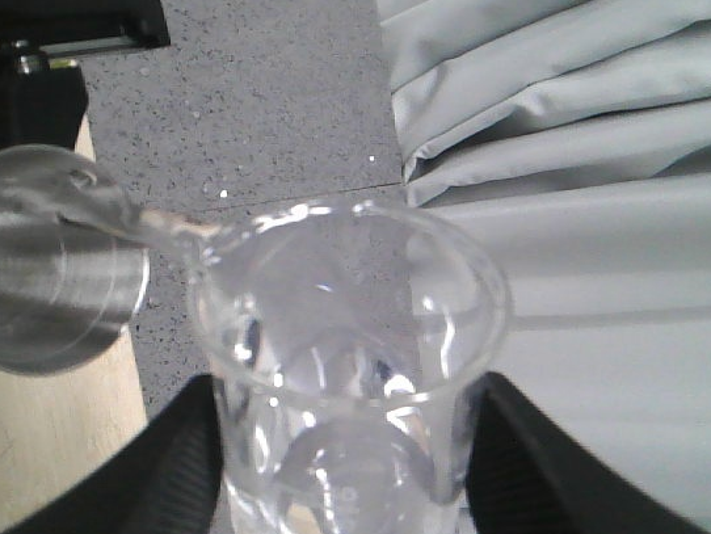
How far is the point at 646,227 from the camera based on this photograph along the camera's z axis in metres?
0.484

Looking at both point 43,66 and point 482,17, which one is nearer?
point 43,66

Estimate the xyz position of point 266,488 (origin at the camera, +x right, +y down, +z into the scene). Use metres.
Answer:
(-0.015, 0.038, 0.114)

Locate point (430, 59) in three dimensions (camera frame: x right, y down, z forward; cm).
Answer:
(6.7, -18.5, 56.8)

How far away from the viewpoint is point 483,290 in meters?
0.186

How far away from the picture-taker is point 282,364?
155 mm

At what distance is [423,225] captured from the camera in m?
0.183

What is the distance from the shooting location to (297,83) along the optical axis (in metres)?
0.477

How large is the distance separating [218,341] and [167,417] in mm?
17

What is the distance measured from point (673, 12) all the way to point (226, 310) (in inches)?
16.79

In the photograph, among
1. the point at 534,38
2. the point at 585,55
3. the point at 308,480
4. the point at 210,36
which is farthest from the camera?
the point at 534,38

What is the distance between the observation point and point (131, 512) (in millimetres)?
74

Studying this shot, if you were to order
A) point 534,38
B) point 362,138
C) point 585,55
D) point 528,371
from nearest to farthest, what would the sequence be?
point 585,55
point 534,38
point 362,138
point 528,371

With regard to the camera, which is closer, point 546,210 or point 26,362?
point 26,362

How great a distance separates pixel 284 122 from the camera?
1.513ft

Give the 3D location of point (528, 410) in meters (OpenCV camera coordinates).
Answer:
(0.027, 0.022, 0.100)

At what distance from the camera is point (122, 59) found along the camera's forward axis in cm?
35.2

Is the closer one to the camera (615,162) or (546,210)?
(615,162)

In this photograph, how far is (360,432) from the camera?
108mm

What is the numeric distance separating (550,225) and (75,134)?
1.407 feet

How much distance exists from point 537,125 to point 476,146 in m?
0.060

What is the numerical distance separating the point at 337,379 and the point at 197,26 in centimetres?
31.5

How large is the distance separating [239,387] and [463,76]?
1.612ft
